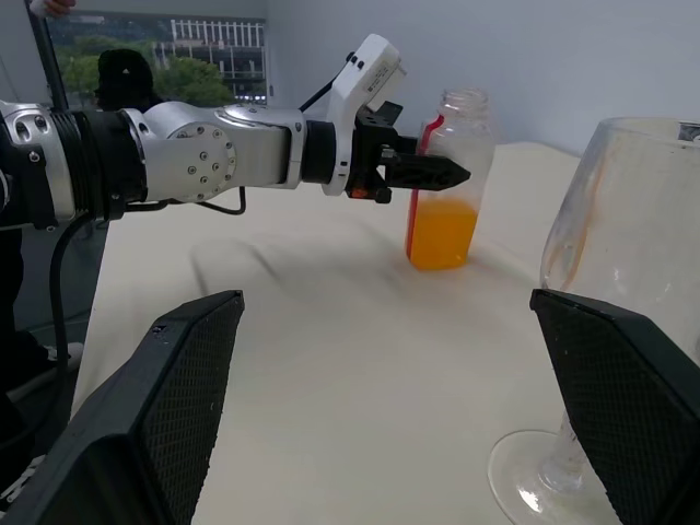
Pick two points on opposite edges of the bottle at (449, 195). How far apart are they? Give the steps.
Physical size ≈ 16.1 cm
Edge pixels: (439, 270), (464, 90)
Size in the image = √((464 − 439)² + (270 − 90)²) = 182 px
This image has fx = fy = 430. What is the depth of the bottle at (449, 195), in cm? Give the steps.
Depth = focal length × physical size / size in the image = 430 × 16.1 / 182 = 38.0 cm
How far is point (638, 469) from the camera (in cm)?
6.8
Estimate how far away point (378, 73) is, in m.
0.314
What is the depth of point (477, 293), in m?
0.375
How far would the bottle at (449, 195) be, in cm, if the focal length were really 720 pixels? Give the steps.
Depth = focal length × physical size / size in the image = 720 × 16.1 / 182 = 63.7 cm
